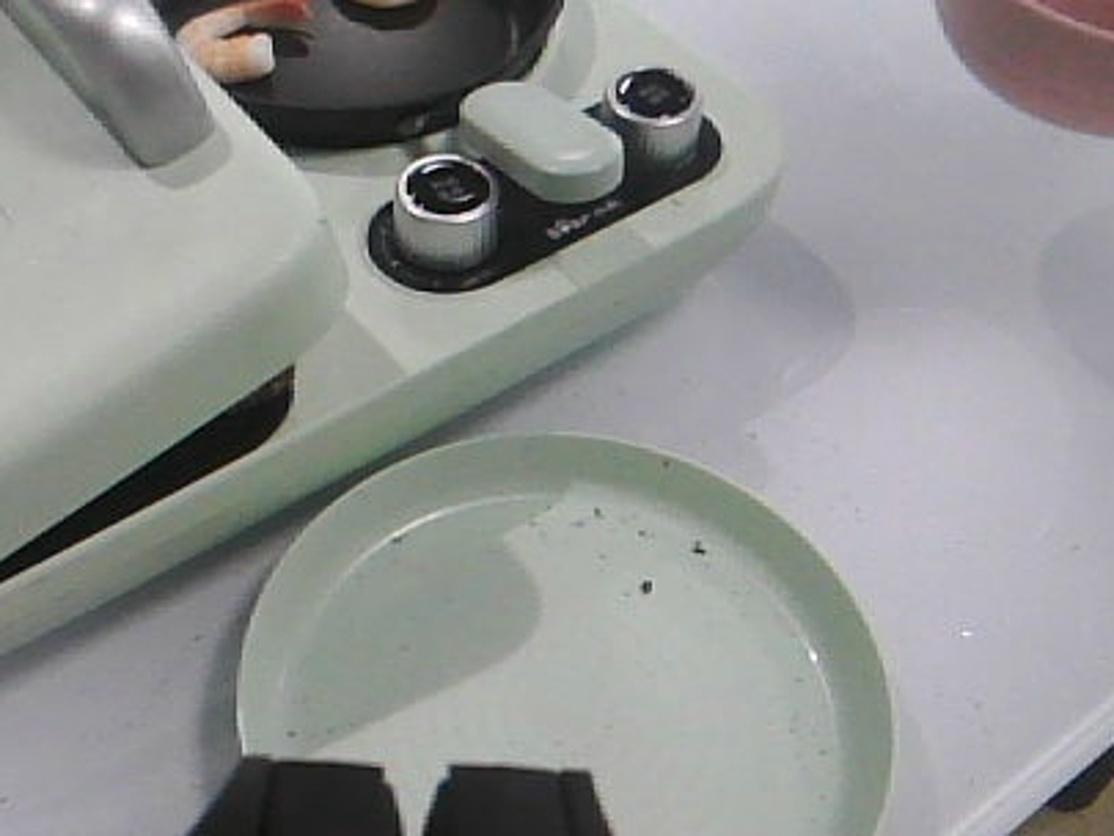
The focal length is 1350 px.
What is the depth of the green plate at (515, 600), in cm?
38.7
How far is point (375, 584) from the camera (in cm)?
41.9
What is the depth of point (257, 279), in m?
0.338
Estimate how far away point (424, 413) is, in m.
0.418
